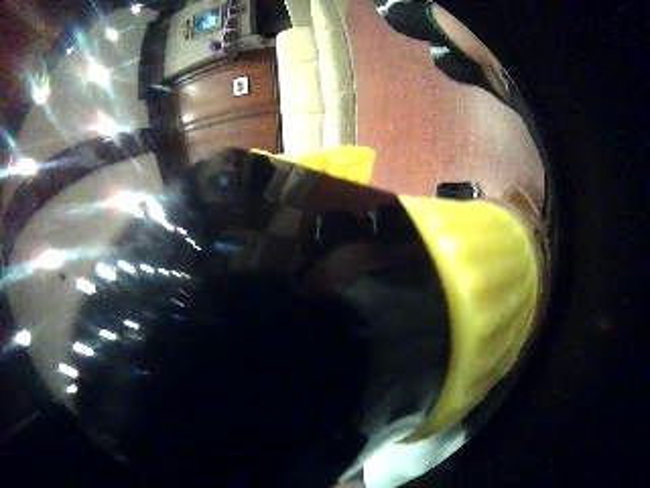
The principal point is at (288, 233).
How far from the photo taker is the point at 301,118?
1.21m

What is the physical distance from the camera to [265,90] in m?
2.02

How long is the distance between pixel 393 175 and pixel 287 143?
1.32 meters

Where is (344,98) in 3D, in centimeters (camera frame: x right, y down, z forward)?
(31.4, -75.7, 67.5)

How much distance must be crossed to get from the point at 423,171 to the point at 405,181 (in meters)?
0.06

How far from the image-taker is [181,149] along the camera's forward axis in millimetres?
2657

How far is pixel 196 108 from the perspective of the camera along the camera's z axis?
2194 mm

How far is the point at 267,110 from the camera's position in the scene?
2233 mm

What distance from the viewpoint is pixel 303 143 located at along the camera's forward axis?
1324mm

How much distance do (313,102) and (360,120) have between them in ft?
3.29

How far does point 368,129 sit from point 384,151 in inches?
5.41

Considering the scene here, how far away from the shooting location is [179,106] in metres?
2.14

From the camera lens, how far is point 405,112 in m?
0.20

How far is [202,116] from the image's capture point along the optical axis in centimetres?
229.9

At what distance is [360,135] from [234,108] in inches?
111.70

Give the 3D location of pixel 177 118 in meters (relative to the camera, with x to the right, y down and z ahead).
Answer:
(-2.247, -2.332, 2.285)

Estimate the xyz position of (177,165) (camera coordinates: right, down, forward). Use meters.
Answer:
(-2.444, -1.499, 2.847)
